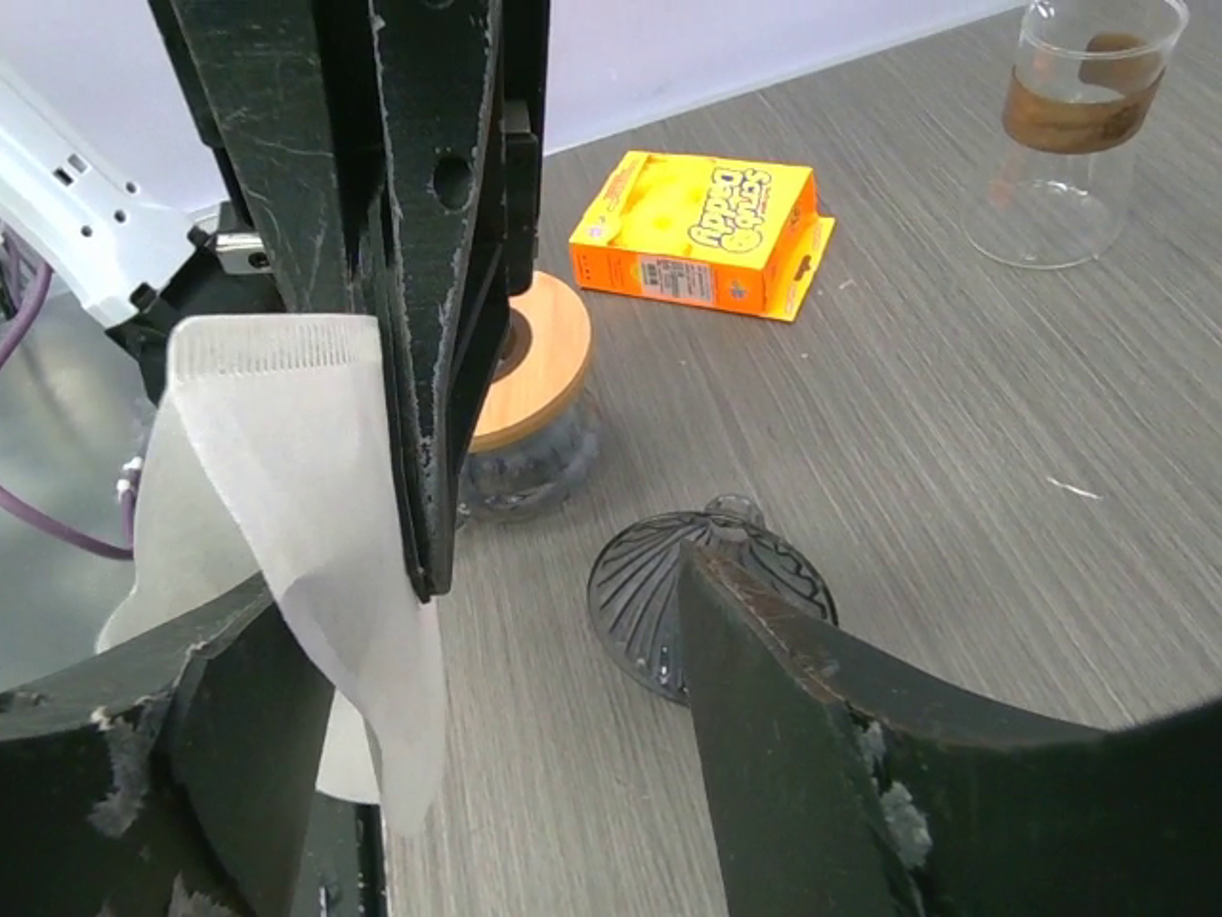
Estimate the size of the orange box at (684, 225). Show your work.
True span ~ 16.1 cm
Endpoints: (587, 210), (823, 248)
Apparent span = sqrt((823 - 587)**2 + (248 - 210)**2) = 239 px
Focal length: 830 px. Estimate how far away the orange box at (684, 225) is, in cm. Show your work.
Depth = focal length * true span / apparent span = 830 * 16.1 / 239 = 55.9 cm
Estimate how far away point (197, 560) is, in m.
0.131
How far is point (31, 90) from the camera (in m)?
0.393
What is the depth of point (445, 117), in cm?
14.1
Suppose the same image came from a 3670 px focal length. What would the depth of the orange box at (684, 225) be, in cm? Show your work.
Depth = focal length * true span / apparent span = 3670 * 16.1 / 239 = 247.2 cm
